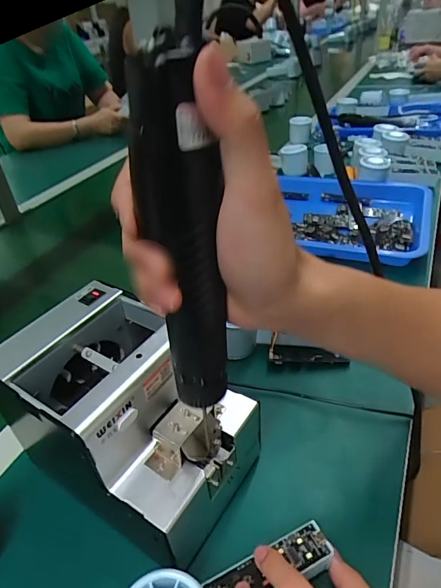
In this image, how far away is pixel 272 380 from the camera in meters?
0.446

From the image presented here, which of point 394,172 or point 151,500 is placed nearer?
point 151,500

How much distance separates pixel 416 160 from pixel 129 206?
32.93 inches

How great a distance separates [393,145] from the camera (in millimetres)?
887

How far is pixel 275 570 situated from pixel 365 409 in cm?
19.1

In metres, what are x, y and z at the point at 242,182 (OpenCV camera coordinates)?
(0.009, -0.047, 0.171)

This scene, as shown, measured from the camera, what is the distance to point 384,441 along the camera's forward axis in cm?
40.2

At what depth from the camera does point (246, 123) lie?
161mm

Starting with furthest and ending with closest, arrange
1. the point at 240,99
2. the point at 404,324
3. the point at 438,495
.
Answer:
1. the point at 438,495
2. the point at 404,324
3. the point at 240,99

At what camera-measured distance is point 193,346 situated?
248 mm

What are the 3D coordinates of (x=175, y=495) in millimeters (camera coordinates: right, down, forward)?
(-32, 142, 289)

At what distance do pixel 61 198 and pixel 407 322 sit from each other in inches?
36.44

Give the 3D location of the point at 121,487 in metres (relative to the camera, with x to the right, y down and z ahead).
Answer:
(-0.071, 0.138, 0.294)

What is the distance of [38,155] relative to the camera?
1.310 meters

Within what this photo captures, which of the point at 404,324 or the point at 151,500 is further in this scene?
the point at 151,500

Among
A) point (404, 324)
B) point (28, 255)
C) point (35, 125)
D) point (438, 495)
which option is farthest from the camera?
point (35, 125)

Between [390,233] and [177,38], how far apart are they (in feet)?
1.882

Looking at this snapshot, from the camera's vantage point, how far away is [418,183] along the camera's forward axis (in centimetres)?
76.8

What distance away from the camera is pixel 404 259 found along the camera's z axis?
580 millimetres

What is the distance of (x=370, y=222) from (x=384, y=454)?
1.436 feet

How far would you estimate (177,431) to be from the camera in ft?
0.989

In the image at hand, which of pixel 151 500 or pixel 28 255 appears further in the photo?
pixel 28 255
